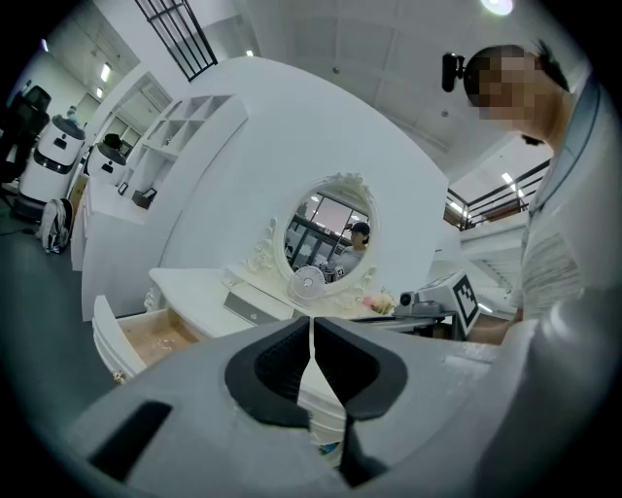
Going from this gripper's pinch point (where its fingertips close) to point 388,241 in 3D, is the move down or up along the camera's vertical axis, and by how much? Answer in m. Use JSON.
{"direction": "up", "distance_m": 0.076}

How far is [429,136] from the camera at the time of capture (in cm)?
312.3

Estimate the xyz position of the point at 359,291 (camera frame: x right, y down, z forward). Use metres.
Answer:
(0.239, 0.229, 0.700)

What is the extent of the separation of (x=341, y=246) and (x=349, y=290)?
0.780 ft

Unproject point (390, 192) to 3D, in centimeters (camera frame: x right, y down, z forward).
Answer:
(47.4, -32.4, 79.5)

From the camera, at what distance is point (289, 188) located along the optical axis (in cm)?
83.3

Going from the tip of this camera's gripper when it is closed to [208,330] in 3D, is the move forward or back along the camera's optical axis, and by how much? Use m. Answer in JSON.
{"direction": "forward", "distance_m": 0.215}

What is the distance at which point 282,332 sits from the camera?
78 mm

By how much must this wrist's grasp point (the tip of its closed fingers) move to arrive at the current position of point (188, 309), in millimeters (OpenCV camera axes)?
(-375, 138, 230)

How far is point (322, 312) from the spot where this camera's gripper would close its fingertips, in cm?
62.8

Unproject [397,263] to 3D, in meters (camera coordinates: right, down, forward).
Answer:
(0.478, 0.096, 0.740)

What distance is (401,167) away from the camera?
819 mm

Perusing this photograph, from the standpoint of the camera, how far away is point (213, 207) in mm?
862

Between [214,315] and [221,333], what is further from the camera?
[214,315]

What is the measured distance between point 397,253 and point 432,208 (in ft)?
1.393

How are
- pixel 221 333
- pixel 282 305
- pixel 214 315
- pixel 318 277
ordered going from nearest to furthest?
pixel 221 333
pixel 214 315
pixel 282 305
pixel 318 277

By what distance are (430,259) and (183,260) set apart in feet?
5.278

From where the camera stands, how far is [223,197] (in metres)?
0.867

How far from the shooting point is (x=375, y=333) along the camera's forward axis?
2.84 inches

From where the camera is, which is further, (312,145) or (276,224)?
(312,145)

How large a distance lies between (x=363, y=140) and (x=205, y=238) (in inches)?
49.35

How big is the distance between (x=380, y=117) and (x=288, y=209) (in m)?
1.087

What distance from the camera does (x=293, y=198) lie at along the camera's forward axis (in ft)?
2.635

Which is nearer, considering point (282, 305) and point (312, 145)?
point (282, 305)

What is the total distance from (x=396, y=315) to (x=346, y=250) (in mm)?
608

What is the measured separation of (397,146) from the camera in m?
0.846

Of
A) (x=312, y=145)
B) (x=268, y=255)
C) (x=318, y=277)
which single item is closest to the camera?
(x=318, y=277)
